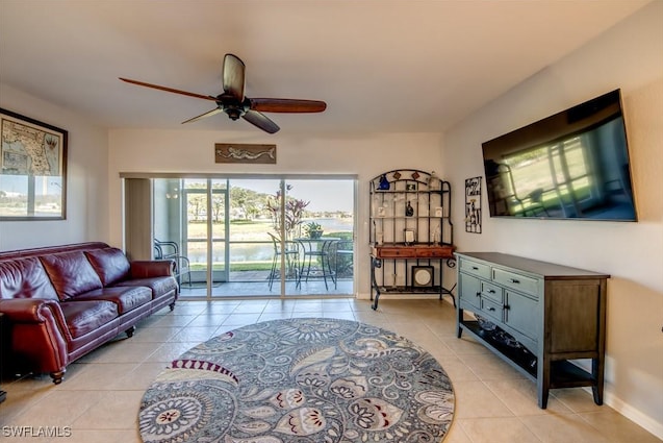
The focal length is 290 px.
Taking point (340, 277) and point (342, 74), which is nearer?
point (342, 74)

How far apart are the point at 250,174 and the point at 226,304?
6.74 feet

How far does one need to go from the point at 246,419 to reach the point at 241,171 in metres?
3.51

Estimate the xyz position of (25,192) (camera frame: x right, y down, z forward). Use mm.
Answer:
(-3372, -320, 3179)

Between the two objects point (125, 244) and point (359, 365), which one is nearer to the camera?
point (359, 365)

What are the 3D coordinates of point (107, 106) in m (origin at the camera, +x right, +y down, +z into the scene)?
(-2.75, -1.40, 3.54)

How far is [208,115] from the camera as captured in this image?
263cm

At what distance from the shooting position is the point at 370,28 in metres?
2.03

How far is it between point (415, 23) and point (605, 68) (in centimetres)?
143

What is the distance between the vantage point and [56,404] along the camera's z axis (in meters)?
2.09

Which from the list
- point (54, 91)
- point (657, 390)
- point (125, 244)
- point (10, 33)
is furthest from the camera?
point (125, 244)

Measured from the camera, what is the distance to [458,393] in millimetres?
2217

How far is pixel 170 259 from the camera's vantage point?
482 cm

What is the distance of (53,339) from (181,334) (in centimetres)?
118

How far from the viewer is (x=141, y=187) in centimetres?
459

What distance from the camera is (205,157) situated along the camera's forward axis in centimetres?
455

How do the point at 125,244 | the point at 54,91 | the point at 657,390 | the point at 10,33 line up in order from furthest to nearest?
the point at 125,244 > the point at 54,91 > the point at 10,33 > the point at 657,390

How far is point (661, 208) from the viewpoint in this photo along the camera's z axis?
175cm

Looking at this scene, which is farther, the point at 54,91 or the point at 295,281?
the point at 295,281

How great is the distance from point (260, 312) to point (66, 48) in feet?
11.1

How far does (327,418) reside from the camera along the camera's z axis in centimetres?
193

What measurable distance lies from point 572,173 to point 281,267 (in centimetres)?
389

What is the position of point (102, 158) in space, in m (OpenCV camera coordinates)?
(-3.46, -0.94, 4.36)
